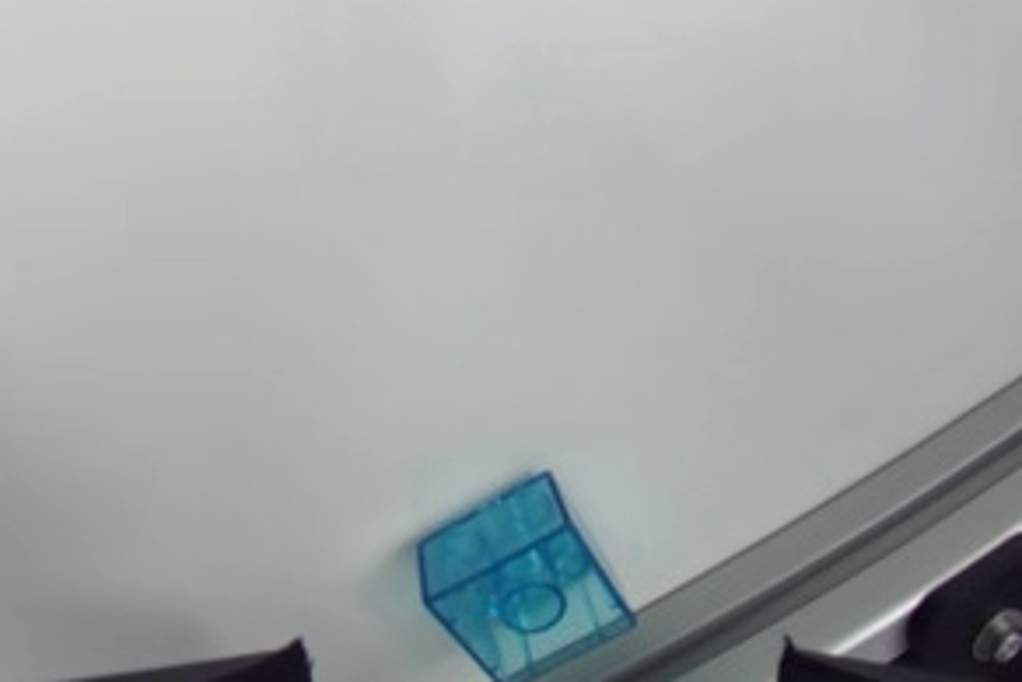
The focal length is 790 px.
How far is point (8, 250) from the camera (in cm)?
11.6
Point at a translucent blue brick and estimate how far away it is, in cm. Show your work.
Pixel: (526, 578)
Opposite edges: (445, 627), (590, 542)
Size in the image = √((590 - 445)² + (627 - 542)²) = 168 px
True size ≈ 3.4 cm
Depth = focal length · true size / size in the image = 790 · 3.4 / 168 = 16.0 cm
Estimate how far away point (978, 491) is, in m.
0.161
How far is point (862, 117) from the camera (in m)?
0.135
